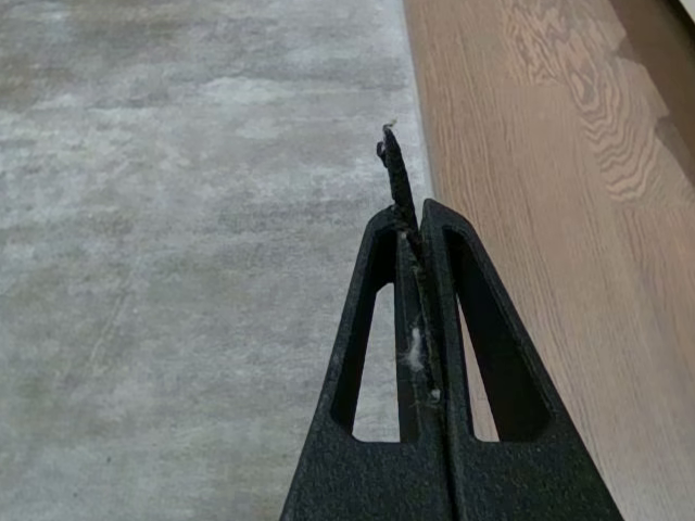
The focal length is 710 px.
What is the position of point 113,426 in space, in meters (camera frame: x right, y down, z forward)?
(-0.277, 0.196, 0.831)

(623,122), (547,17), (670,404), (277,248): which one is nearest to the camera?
(670,404)

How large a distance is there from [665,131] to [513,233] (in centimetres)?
35.3

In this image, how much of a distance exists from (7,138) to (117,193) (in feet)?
0.852

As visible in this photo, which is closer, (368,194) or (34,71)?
(368,194)

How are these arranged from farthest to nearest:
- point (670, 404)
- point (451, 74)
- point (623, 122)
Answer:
1. point (451, 74)
2. point (623, 122)
3. point (670, 404)

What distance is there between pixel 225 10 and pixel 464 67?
50.2 cm

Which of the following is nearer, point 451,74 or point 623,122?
point 623,122

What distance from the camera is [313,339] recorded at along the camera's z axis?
2.942 feet

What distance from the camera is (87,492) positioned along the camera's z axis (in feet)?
2.559

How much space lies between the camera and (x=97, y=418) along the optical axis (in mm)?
839

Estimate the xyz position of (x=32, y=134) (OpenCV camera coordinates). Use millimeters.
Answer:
(-530, -213, 1179)

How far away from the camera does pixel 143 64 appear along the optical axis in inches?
51.09

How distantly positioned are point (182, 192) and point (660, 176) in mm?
732

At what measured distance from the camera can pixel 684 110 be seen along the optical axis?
45.93 inches

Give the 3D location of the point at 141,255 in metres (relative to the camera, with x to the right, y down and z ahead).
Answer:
(-0.292, -0.007, 0.998)

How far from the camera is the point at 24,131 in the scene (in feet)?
3.885

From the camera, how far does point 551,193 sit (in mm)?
1052

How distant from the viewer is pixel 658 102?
118.2 centimetres

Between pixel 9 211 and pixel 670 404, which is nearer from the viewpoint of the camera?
pixel 670 404

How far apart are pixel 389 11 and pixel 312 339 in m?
0.784

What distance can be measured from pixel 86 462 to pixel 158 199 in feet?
1.382

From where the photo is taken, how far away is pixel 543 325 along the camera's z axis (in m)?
0.901
